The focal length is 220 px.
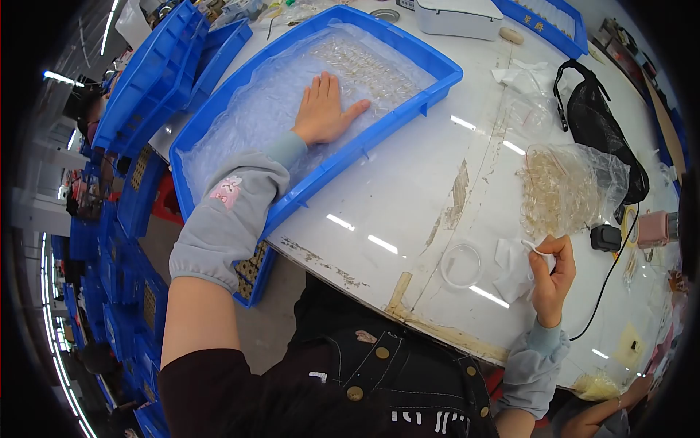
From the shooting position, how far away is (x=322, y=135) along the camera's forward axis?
326 millimetres

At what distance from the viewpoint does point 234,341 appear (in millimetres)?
185

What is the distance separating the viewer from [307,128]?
0.314 meters

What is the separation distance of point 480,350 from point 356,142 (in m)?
0.376

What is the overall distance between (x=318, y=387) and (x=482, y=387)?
21.5 cm

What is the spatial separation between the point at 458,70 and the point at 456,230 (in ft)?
0.852

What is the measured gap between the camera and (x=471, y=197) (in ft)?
1.028

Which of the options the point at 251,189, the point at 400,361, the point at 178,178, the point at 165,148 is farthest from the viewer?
the point at 165,148

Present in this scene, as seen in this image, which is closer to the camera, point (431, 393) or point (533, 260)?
point (431, 393)

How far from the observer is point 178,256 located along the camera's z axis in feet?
0.642

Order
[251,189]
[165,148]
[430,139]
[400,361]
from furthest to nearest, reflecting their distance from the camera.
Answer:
1. [165,148]
2. [430,139]
3. [251,189]
4. [400,361]

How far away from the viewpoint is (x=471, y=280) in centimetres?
29.8

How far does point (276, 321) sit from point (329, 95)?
1.311 metres

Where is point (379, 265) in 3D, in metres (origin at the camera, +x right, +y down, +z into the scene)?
(0.035, 0.060, 0.331)

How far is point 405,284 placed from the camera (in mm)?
323

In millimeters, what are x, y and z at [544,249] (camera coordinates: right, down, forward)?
(241, 30, 209)

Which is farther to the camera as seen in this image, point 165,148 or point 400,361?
point 165,148

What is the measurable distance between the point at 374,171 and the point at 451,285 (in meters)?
0.216

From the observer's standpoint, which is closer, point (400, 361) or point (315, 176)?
point (400, 361)

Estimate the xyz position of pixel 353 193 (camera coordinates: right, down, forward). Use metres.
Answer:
(-0.004, -0.052, 0.354)

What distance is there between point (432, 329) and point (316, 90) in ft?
1.539

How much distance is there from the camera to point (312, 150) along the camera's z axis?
0.366m

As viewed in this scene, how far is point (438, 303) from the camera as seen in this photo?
31.0cm
